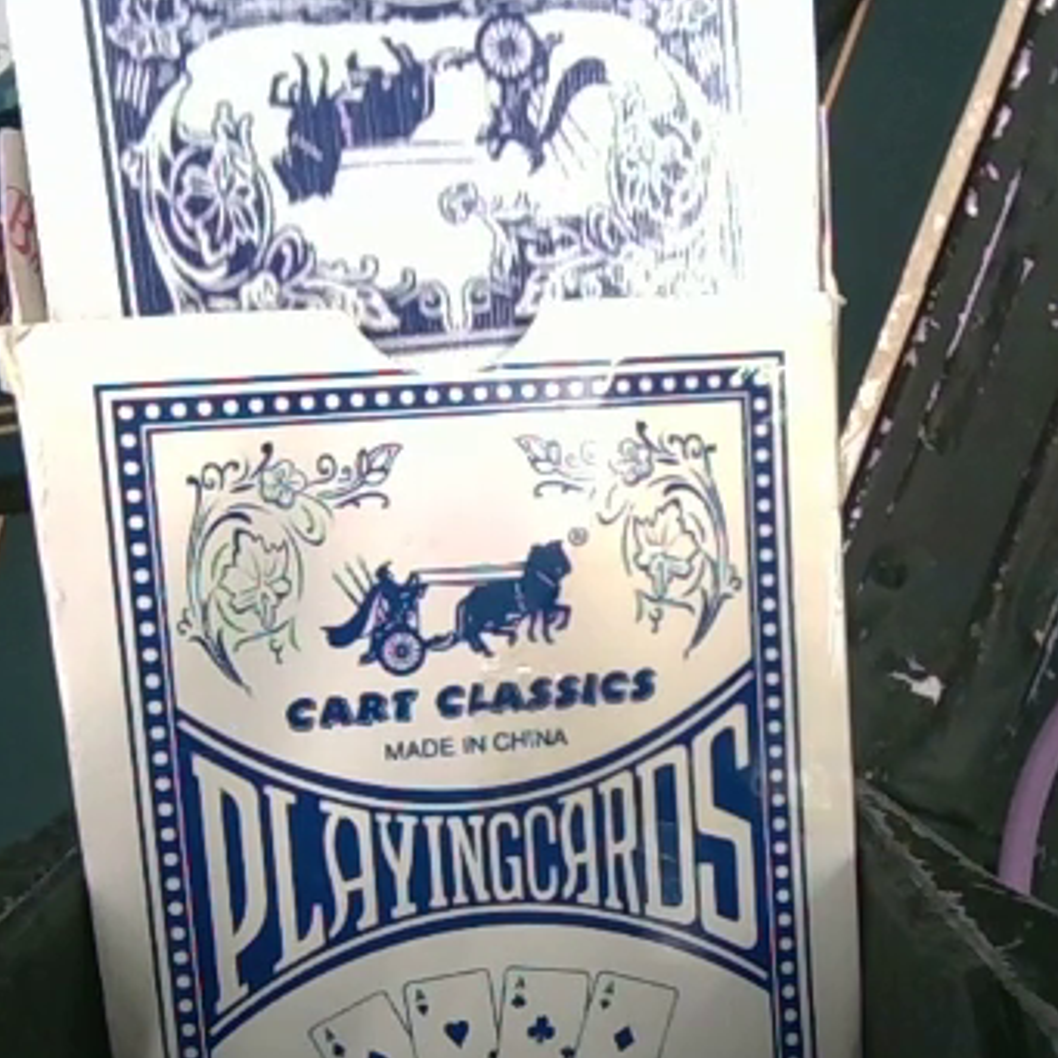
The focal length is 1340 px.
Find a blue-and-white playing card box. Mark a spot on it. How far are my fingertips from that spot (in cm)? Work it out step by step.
Where the fingertips would meet: at (501, 786), depth ~ 14.8 cm
Blue-and-white playing card box: at (448, 615), depth ~ 10.5 cm
Forward = object depth - fingertip depth = 10.5 - 14.8 = -4.3 cm
Right of the fingertips ~ -0.2 cm
Down from the fingertips ~ -2.0 cm
Straight-line distance = sqrt(forward**2 + right**2 + down**2) = sqrt((-4.3)**2 + (-0.2)**2 + (-2.0)**2) = 4.7 cm
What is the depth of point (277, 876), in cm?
10.5
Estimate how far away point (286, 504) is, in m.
0.103
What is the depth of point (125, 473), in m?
0.101
